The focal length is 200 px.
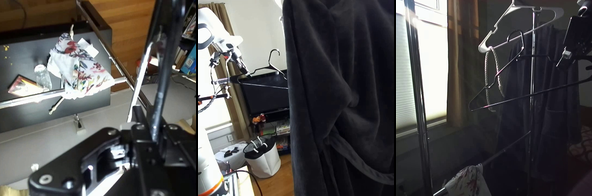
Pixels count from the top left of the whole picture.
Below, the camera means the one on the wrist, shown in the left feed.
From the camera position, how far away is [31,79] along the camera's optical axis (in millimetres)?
1068

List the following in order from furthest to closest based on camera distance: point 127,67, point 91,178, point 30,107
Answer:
1. point 127,67
2. point 30,107
3. point 91,178

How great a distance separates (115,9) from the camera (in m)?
1.461

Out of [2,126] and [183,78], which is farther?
[183,78]

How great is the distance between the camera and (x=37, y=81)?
40.89 inches

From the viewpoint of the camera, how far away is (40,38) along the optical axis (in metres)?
0.951

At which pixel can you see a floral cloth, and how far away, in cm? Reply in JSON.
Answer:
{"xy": [82, 71], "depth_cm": 69.5}

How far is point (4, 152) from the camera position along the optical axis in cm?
158.8

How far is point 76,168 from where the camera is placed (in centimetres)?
9.1

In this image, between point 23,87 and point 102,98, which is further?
point 102,98

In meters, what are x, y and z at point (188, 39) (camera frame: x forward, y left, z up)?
(1.654, -0.766, 0.492)

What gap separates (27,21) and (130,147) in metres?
1.390

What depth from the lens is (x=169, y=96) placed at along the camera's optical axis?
6.024 ft

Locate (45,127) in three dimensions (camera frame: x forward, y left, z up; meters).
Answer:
(1.752, 0.457, -0.254)

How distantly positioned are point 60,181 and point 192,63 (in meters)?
1.669

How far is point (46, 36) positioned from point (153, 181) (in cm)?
98.7

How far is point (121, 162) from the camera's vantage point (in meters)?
0.123

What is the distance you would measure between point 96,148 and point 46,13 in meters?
1.386
